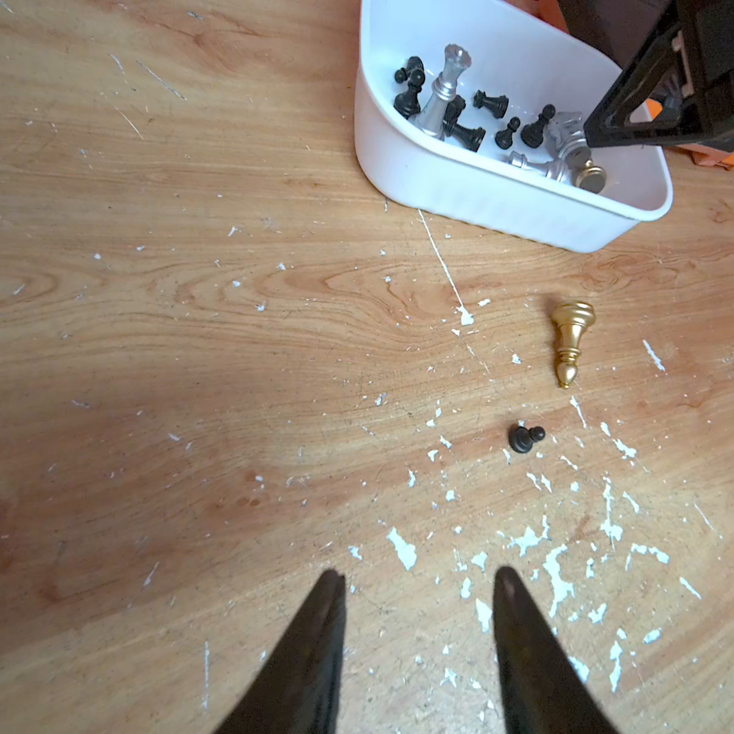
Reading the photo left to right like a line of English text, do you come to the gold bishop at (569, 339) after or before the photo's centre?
After
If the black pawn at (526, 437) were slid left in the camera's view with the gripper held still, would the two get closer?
Yes
